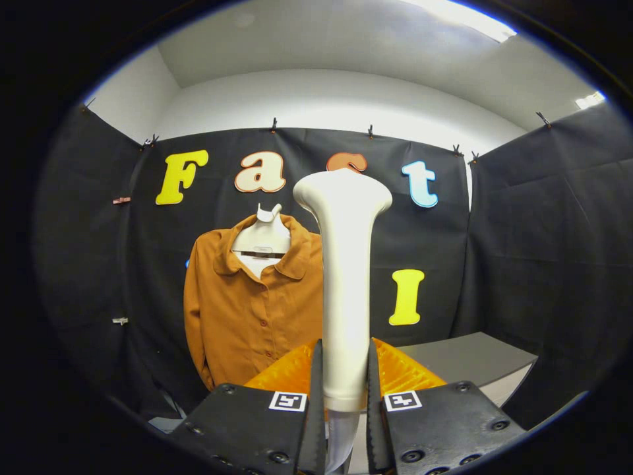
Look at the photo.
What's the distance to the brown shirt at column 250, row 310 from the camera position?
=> ~45.0 cm.
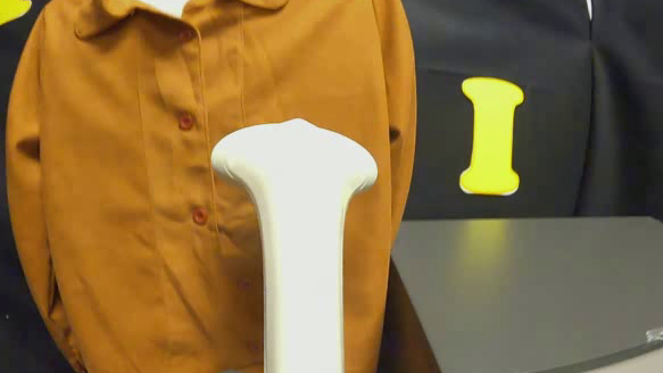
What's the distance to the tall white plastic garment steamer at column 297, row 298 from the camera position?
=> ~12.4 cm.
